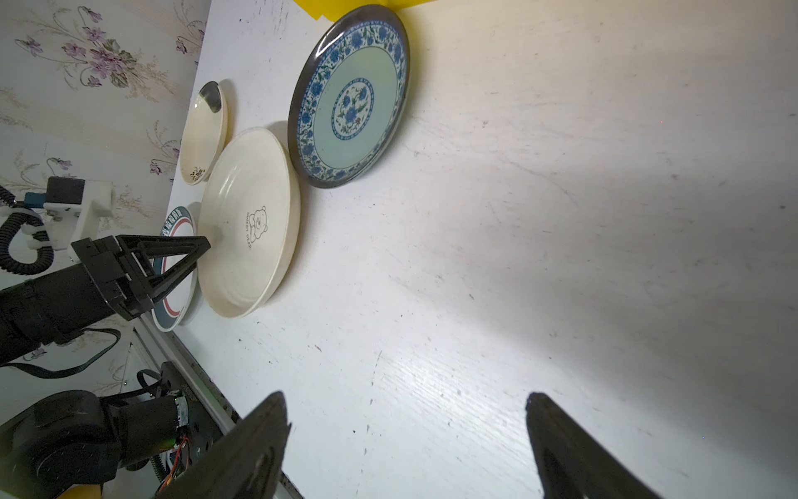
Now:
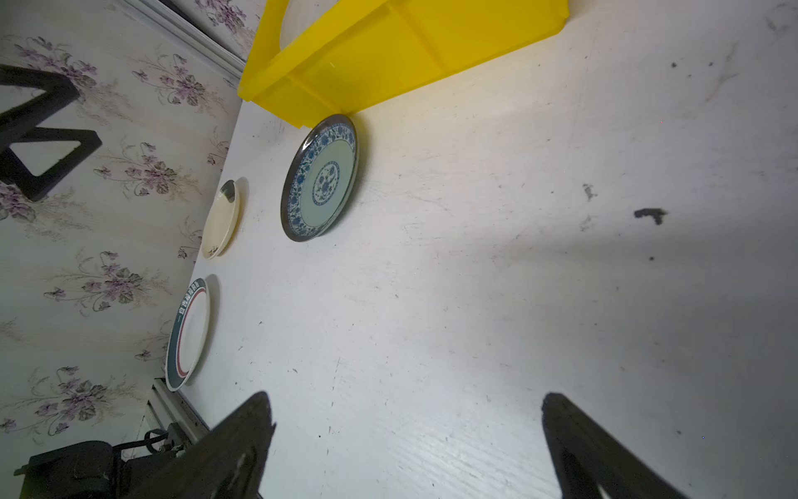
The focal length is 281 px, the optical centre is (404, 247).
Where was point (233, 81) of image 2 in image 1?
out of view
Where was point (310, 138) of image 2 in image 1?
[332, 35]
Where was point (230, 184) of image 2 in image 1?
[212, 86]
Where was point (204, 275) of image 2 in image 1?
[186, 203]
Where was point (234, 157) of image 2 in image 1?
[213, 47]
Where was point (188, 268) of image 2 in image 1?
[164, 187]
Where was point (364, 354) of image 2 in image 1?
[417, 357]
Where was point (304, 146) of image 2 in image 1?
[323, 46]
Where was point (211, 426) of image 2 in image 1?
[212, 377]
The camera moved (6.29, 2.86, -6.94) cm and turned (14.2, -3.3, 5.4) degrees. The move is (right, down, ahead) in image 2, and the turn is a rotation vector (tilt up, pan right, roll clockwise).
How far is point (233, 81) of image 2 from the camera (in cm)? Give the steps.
Same point in image 1: out of view, so can't triangulate
Depth by eye ≈ 75.6 cm
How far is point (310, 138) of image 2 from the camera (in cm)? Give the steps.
Same point in image 1: (332, 35)
Lens distortion: small, but non-square pixels can throw off triangulation
Depth by eye ≈ 37.3 cm
